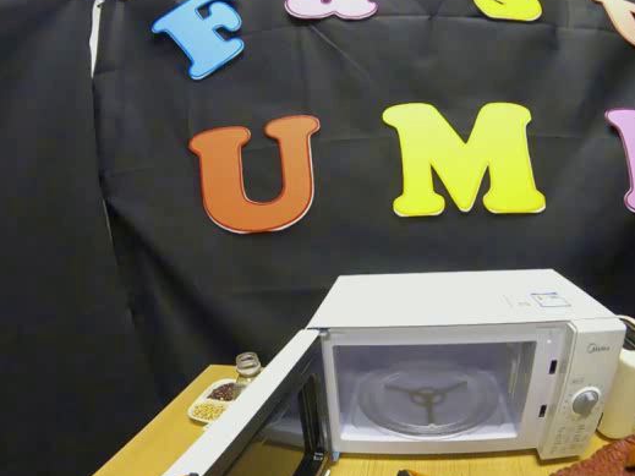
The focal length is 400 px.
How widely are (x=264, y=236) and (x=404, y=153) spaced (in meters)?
0.376

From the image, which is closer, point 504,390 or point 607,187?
point 504,390

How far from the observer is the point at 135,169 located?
35.04 inches

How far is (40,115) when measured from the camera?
0.733 metres

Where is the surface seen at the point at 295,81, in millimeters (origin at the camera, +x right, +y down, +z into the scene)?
(-47, -423, 855)

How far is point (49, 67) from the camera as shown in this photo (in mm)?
739

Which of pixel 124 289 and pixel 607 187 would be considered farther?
pixel 124 289

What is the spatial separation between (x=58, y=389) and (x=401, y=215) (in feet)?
2.995

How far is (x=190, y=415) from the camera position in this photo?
0.603 metres

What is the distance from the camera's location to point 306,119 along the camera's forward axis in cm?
85.7

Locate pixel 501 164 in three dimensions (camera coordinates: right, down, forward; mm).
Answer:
(406, -203, 799)

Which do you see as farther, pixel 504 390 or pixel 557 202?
pixel 557 202

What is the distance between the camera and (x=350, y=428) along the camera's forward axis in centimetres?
49.7

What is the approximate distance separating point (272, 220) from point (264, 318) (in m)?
0.256

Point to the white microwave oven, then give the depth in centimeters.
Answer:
[464, 359], 63.3 centimeters

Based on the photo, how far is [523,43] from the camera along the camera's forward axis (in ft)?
2.480

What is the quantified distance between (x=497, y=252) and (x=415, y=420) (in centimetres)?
48.4

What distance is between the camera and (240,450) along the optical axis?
24.8cm
